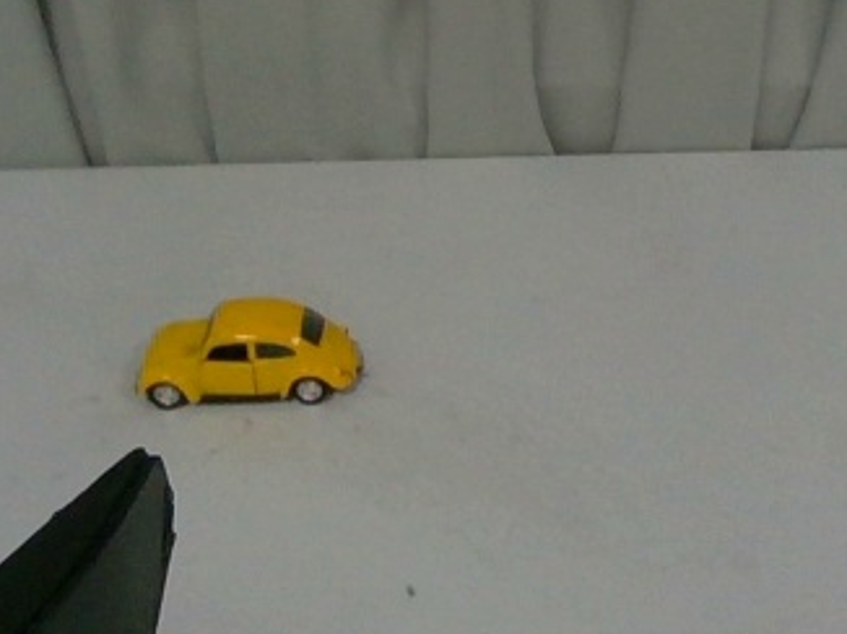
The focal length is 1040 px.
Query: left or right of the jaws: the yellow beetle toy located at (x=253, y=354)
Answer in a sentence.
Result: The side of the gripper that the yellow beetle toy located at (x=253, y=354) is on is the left.
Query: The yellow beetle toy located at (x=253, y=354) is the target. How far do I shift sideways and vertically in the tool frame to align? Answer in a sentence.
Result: Aligning the claw with the yellow beetle toy located at (x=253, y=354) in gripper coordinates takes 10.3 cm left and 21.8 cm down.
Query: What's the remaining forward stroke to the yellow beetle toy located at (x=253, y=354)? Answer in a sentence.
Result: Counting only the direction the gripper points, the yellow beetle toy located at (x=253, y=354) is ahead of the jaw tips by 30.4 cm.
